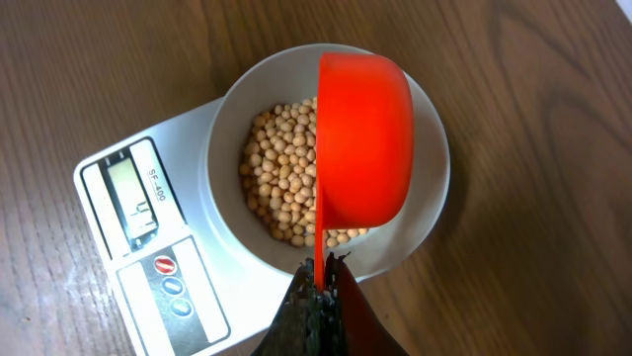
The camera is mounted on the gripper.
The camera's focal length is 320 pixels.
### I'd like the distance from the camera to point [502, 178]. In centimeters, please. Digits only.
25

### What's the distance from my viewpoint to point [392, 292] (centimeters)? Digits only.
23

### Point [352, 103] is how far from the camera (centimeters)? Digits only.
9

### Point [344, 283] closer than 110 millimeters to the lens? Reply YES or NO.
YES

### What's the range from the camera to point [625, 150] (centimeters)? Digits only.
26

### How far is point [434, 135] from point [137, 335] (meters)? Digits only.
0.22

